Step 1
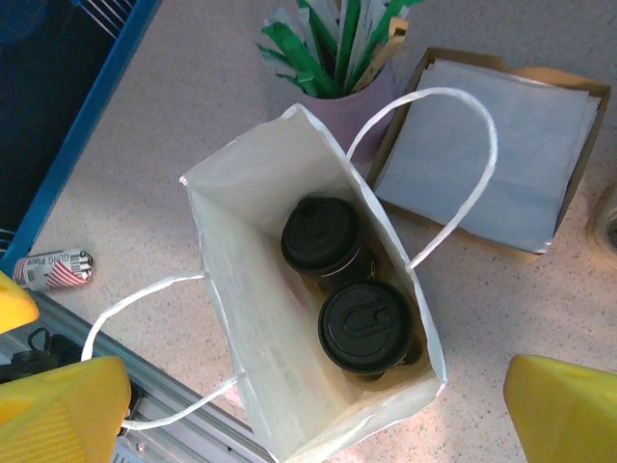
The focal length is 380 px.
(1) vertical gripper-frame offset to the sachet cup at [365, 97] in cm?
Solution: Shift 2.7 cm up to line up.
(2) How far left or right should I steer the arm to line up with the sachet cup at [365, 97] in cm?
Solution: Best guess: 5.5 cm right.
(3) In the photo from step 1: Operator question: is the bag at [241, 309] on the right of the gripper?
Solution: no
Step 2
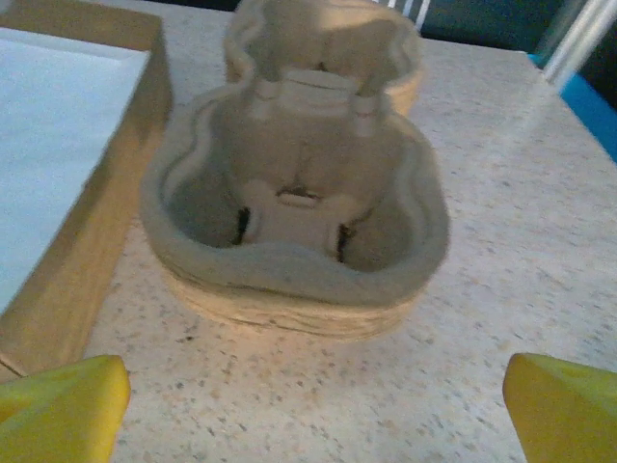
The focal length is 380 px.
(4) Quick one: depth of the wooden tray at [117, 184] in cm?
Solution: Roughly 17.1 cm.
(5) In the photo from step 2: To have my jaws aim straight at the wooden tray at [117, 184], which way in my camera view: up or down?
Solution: Nudge it up.
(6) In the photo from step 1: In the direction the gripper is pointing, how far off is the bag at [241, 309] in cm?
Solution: Roughly 16.8 cm ahead of the tips.
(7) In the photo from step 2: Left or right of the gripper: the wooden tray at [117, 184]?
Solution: Easy: left.
